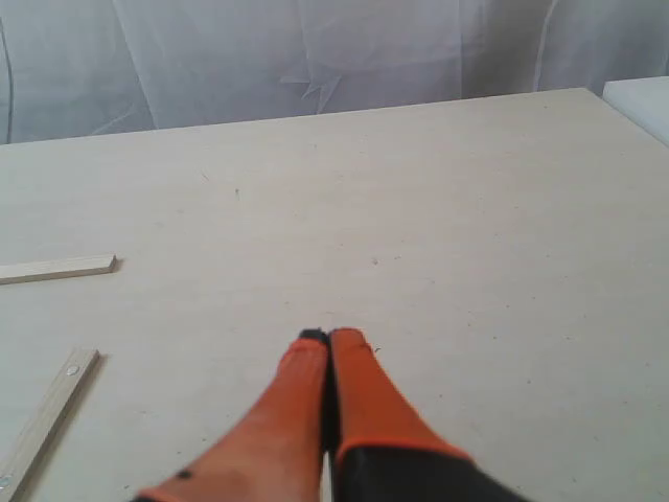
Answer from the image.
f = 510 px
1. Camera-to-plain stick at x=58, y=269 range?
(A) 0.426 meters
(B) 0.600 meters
(A) 0.426 meters
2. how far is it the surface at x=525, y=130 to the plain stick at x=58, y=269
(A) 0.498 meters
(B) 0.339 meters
(A) 0.498 meters
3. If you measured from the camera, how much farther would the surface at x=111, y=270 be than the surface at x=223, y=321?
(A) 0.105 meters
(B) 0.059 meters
(B) 0.059 meters
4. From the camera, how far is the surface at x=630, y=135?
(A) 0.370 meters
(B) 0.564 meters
(B) 0.564 meters
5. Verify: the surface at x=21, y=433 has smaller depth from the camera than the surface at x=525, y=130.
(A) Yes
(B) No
(A) Yes
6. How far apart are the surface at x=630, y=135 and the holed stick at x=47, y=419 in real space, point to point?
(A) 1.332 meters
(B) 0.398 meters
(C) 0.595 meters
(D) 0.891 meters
(C) 0.595 meters
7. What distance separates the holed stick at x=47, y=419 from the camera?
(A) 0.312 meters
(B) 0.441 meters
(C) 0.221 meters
(A) 0.312 meters
